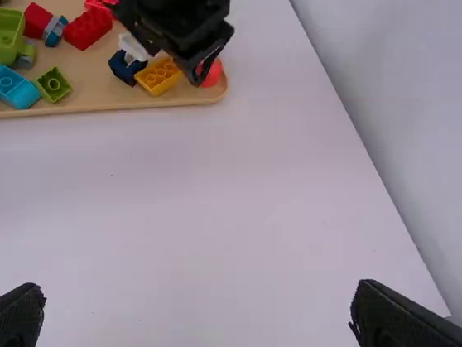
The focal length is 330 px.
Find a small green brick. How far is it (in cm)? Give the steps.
Location: (54, 85)
Opposite edges: (44, 74), (62, 99)
Size in pixels = sqrt((62 - 44)^2 + (99 - 74)^2) = 31 px
Actual size ≈ 3.4 cm
Distance = focal length * actual size / size in pixels = 330 * 3.4 / 31 = 36.2 cm
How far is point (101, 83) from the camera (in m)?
0.421
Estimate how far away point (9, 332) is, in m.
0.079
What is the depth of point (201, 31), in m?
0.285
